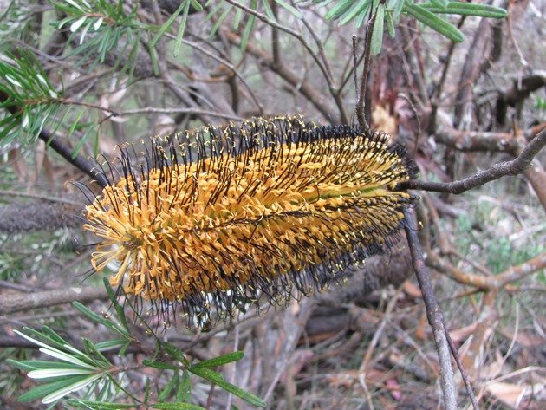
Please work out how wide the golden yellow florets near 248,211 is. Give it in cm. about 9.0 cm
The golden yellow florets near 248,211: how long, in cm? about 15.9 cm
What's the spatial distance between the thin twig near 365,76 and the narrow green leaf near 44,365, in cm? about 20.7 cm
